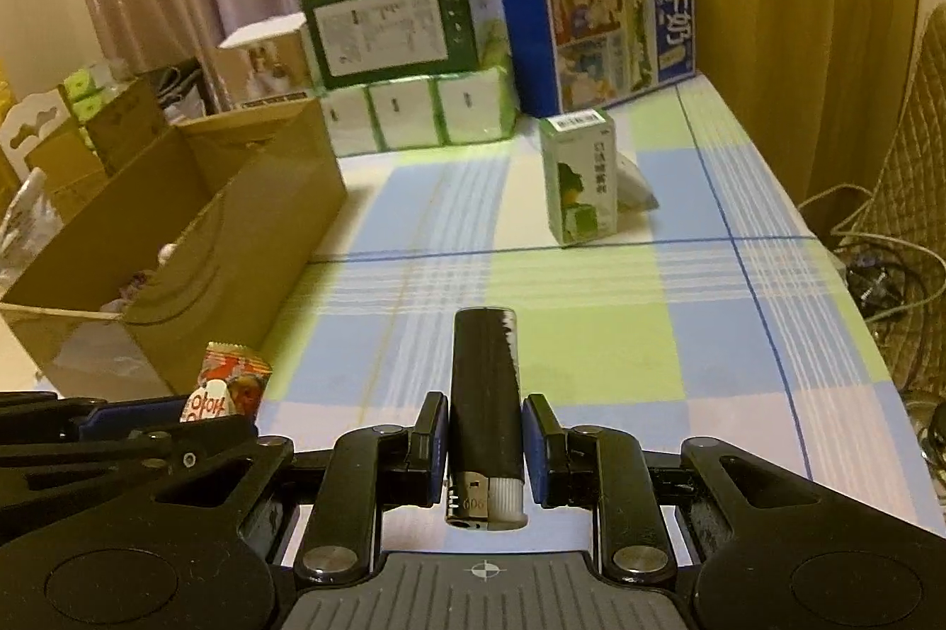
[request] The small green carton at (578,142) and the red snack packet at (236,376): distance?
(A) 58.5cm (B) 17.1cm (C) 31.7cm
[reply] C
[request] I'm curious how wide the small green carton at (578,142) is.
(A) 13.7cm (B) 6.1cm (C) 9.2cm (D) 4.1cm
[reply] B
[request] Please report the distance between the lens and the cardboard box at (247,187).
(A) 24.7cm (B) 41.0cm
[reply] B
